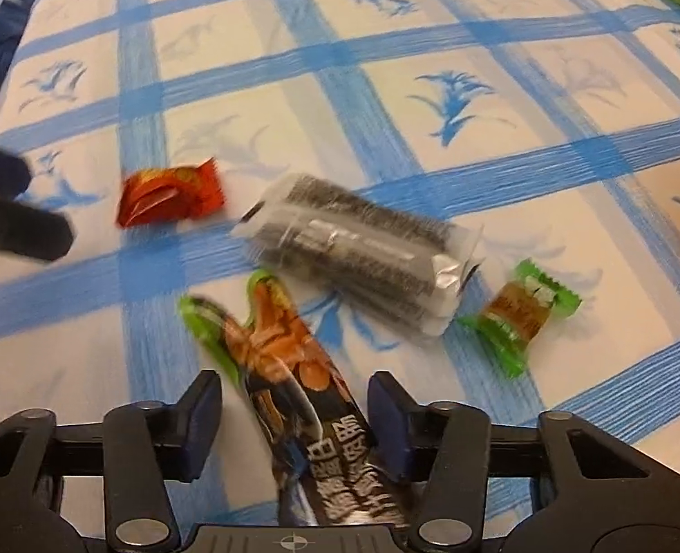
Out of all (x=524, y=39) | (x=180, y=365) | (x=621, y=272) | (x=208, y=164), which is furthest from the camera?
(x=524, y=39)

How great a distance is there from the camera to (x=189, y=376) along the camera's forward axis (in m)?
0.179

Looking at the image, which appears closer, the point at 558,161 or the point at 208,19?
the point at 558,161

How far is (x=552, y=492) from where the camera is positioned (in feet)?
0.228

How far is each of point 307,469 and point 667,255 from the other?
18.9 centimetres

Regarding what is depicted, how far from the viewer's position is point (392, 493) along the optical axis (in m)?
0.120

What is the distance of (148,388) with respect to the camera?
17.6 centimetres

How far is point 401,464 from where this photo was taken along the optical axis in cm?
9.7

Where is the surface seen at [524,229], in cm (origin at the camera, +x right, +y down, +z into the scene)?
(8.0, -2.0, 21.5)

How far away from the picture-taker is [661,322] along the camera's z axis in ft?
0.616

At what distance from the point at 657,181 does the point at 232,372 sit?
0.746 ft

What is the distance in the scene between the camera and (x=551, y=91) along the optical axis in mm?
268

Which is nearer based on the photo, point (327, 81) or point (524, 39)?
point (327, 81)

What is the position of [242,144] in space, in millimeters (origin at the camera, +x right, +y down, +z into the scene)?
(-47, -64, 245)

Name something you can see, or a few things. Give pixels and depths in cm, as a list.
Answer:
- snack stick (294, 390): 13.5 cm

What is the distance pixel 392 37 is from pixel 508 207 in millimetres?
145

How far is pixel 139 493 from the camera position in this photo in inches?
2.53

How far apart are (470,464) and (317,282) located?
0.128 meters
